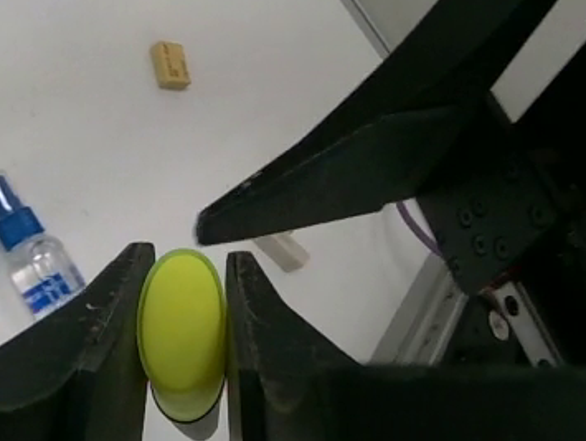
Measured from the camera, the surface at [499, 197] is 19.2 centimeters away.
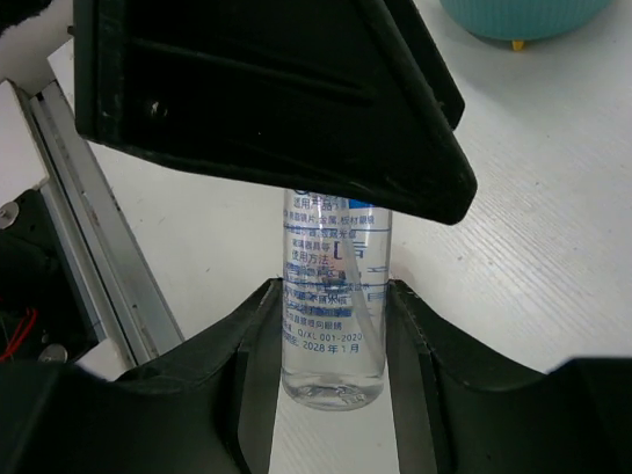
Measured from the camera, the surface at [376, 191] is 10.8 centimeters away.
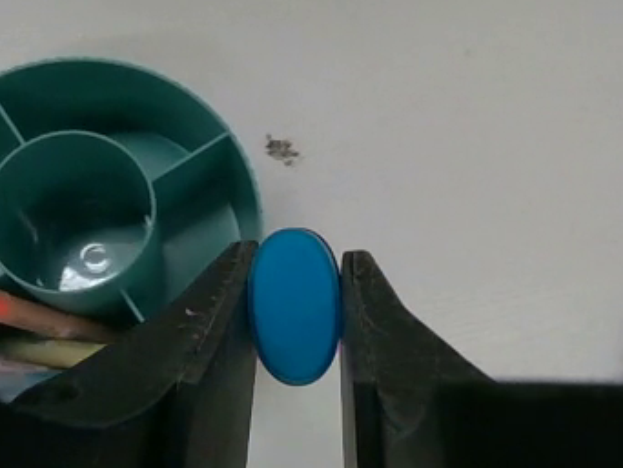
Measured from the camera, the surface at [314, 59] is 42.5 centimeters away.
